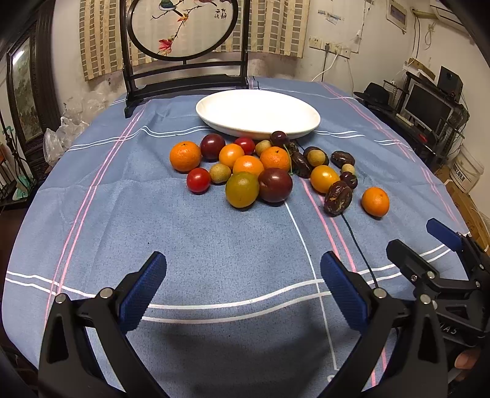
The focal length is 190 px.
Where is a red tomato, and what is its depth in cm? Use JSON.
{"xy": [198, 177], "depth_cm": 21.8}
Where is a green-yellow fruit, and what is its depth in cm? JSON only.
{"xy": [242, 187], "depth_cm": 19.5}
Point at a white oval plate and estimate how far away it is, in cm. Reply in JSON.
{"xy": [252, 114], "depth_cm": 38.7}
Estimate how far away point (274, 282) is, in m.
0.158
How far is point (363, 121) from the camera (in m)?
0.435
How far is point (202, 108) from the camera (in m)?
0.355
